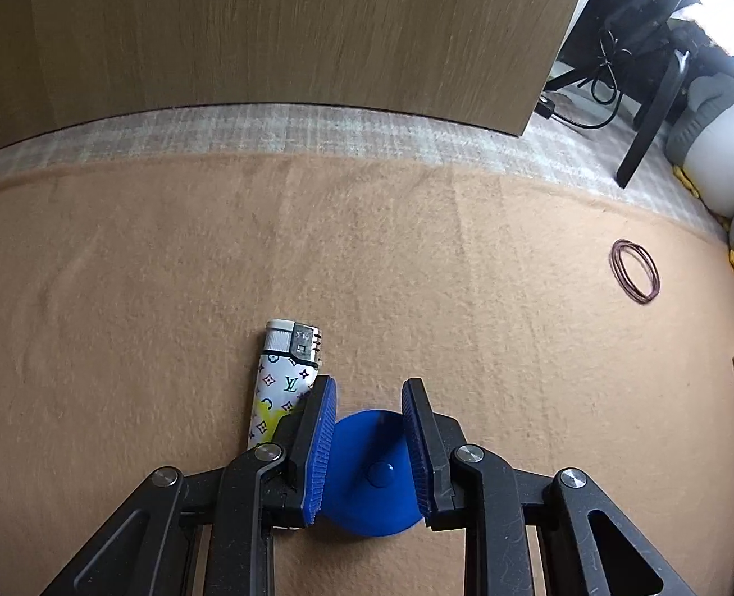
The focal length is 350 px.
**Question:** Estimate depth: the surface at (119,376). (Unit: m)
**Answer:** 0.120 m

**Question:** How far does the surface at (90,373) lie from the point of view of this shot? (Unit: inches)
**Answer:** 4.6 in

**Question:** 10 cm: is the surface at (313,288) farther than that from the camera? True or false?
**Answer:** true

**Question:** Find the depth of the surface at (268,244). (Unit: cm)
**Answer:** 15.6 cm

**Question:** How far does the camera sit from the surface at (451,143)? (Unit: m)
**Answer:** 0.210 m

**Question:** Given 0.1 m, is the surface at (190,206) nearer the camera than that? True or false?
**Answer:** false

